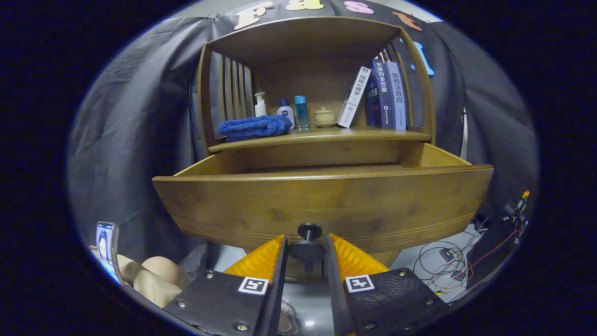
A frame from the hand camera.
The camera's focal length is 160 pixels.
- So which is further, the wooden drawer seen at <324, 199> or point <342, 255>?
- the wooden drawer seen at <324, 199>
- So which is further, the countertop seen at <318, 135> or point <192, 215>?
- the countertop seen at <318, 135>
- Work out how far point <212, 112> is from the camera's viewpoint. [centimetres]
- approximately 70.5 centimetres
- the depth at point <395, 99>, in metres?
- approximately 0.353 metres
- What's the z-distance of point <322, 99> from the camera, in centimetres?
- approximately 60.0 centimetres
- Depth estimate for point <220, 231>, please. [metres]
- approximately 0.208 metres
